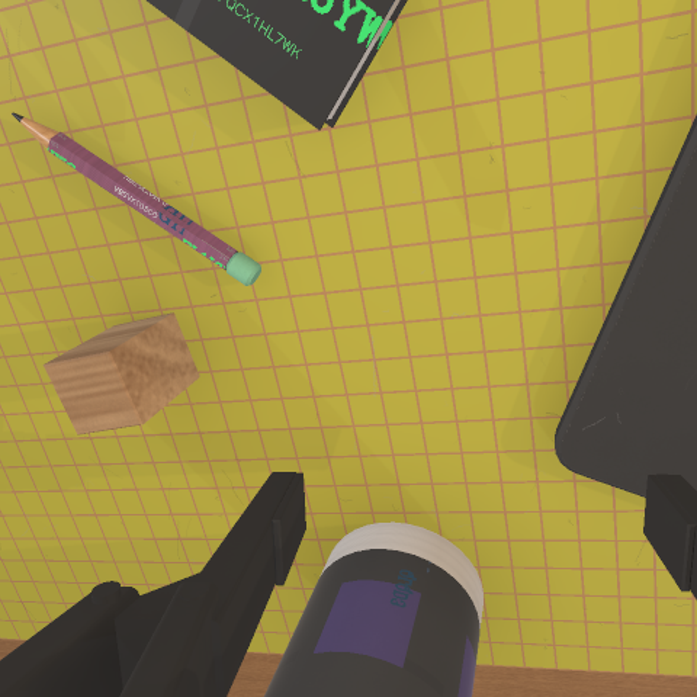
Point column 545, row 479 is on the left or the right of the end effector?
Right

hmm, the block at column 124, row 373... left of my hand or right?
Left

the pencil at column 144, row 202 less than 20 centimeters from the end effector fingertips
Yes

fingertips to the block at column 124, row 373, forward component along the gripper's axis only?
32 millimeters

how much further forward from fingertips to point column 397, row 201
44 millimeters

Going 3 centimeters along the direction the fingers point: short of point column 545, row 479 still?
Yes

